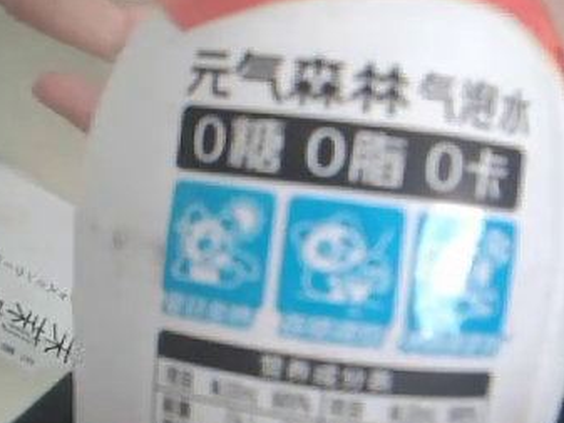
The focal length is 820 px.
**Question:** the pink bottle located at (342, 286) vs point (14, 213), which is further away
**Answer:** point (14, 213)

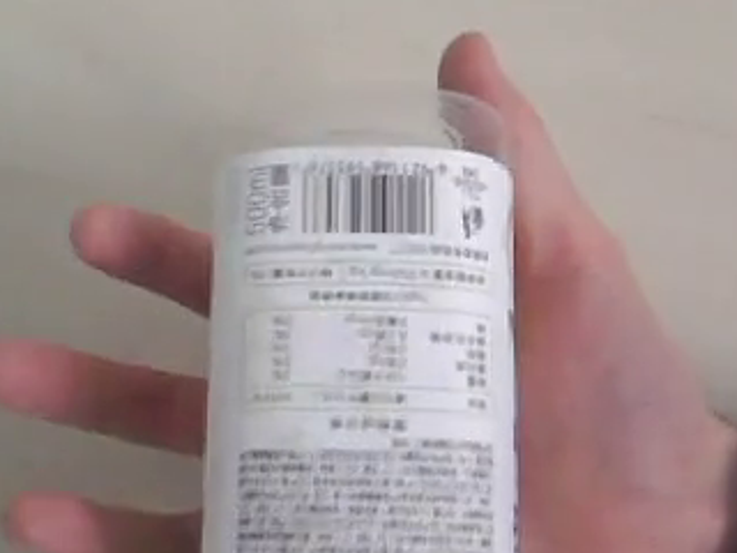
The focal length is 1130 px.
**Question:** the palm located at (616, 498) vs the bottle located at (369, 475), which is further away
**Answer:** the palm

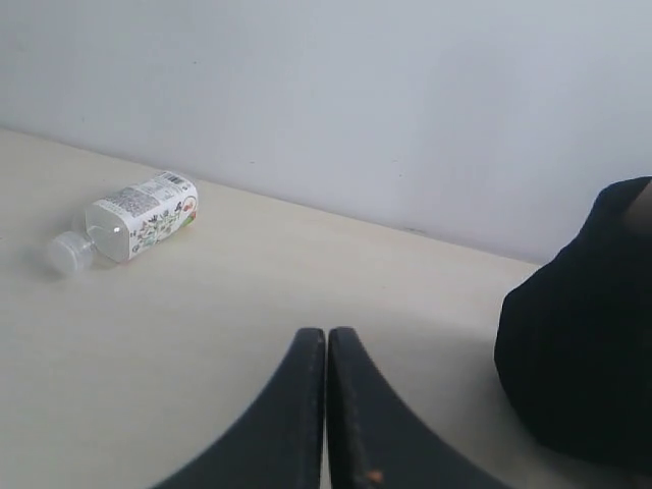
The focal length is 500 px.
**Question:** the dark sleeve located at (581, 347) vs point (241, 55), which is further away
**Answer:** point (241, 55)

